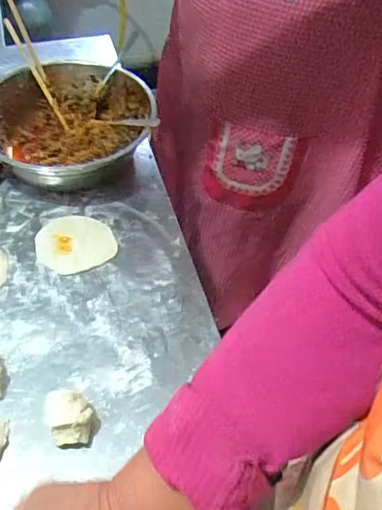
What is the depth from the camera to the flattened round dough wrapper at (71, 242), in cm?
68.3
